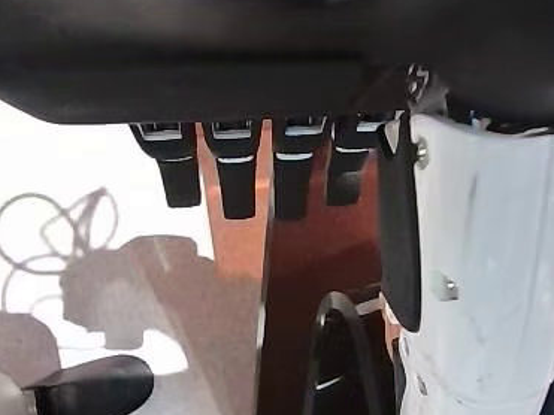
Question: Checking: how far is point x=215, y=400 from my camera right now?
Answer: about 47.6 cm

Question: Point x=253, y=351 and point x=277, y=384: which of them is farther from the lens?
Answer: point x=253, y=351

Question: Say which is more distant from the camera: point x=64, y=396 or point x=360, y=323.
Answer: point x=64, y=396

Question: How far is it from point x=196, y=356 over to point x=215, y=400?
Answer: about 5.0 cm

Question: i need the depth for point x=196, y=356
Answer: about 48.4 cm

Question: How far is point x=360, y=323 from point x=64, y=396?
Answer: about 29.0 cm

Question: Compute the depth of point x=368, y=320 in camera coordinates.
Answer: about 23.5 cm

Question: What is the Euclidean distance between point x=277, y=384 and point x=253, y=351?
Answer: about 11.3 cm

